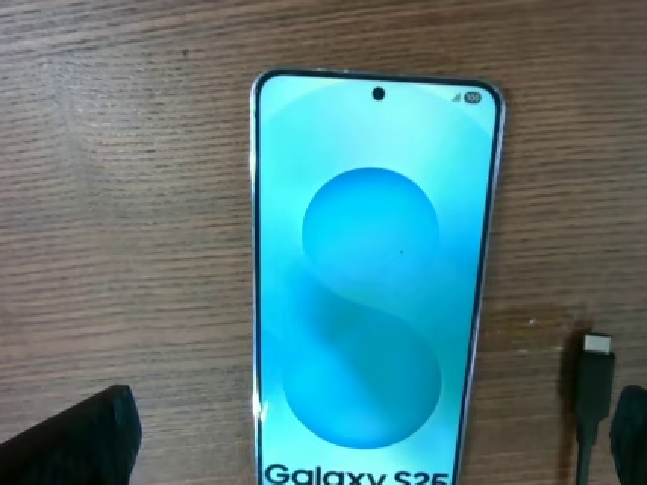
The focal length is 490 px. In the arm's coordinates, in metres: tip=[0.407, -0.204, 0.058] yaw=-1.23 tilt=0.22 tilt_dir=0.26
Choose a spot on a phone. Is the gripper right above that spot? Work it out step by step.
Phone: at (378, 144)
Going straight down, the gripper lands at: (374, 301)
Gap right in the image ≈ 0.001 m
Gap up in the image ≈ 0.047 m
Image right, in the arm's axes = (cos(yaw), sin(yaw)) = (cos(-1.23), sin(-1.23)) = (0.334, -0.942)
Image up, in the arm's axes = (-sin(yaw), cos(yaw)) = (0.942, 0.334)
Move = gap right × image right + gap up × image up = 0.001 × (0.334, -0.942) + 0.047 × (0.942, 0.334) = (0.045, 0.015) m
Target = tip + move = (0.407, -0.204) + (0.045, 0.015) = (0.452, -0.189) m
Length of the move = √(0.045² + 0.015²) = 0.047 m
Lined up (within 0.02 m)? 0.047 ≥ 0.02, so no
